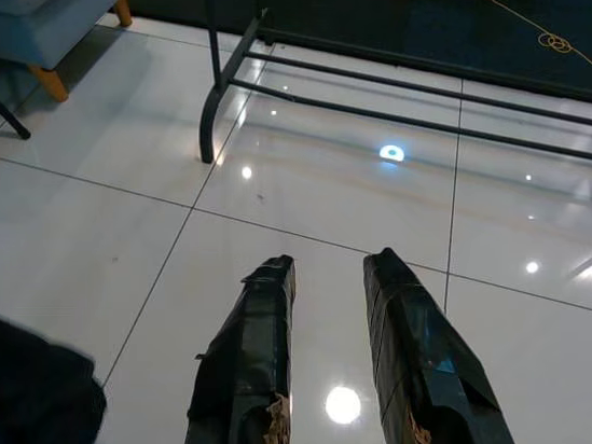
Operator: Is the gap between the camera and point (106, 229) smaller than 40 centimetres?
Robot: No
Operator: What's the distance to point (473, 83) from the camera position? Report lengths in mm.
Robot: I'd say 1130 millimetres.
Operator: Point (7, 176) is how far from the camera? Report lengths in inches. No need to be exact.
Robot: It's roughly 36 inches from the lens.
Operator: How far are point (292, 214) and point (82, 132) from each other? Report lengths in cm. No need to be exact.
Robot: About 53 centimetres, straight-line.
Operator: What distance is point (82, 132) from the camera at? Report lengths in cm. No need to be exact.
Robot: Somewhere near 98 centimetres.
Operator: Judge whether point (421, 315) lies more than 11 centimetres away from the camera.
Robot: No
